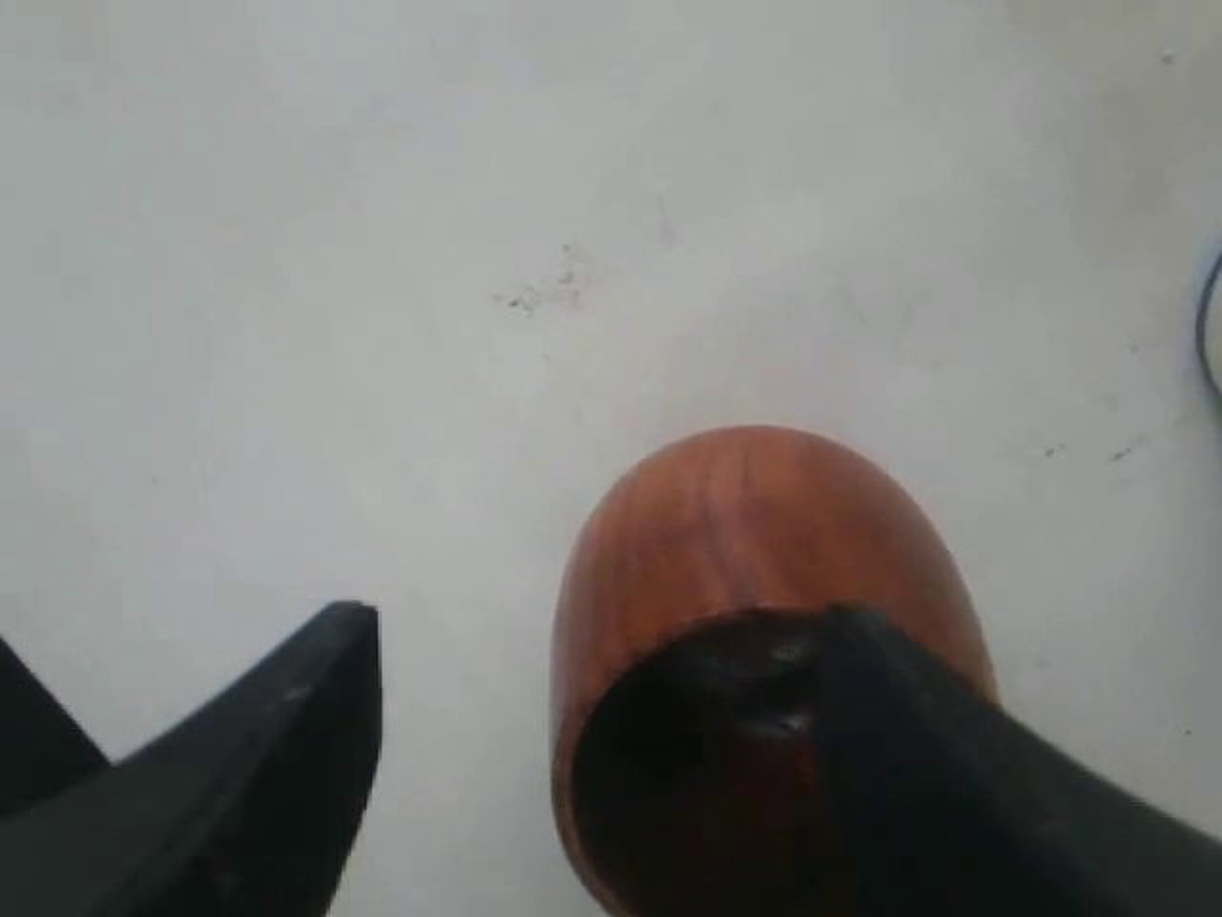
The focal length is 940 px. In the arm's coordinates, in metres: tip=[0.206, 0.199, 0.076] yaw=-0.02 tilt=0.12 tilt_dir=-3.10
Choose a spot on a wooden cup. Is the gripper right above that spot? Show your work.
Wooden cup: at (711, 562)
Where the gripper would land: (618, 593)
Offset right in the picture ≈ 0.013 m
Offset up in the picture ≈ 0.006 m
Picture right, in the arm's axes = (cos(yaw), sin(yaw)) = (cos(-0.02), sin(-0.02)) = (1.000, -0.020)
Picture up, in the arm's axes = (-sin(yaw), cos(yaw)) = (0.020, 1.000)
Move = offset right · picture right + offset up · picture up = 0.013 · (1.000, -0.020) + 0.006 · (0.020, 1.000) = (0.013, 0.006) m
Target = tip + move = (0.206, 0.199) + (0.013, 0.006) = (0.219, 0.205) m
Length of the move = √(0.013² + 0.006²) = 0.014 m
Lined up (within 0.02 m)? 0.014 < 0.02, so yes
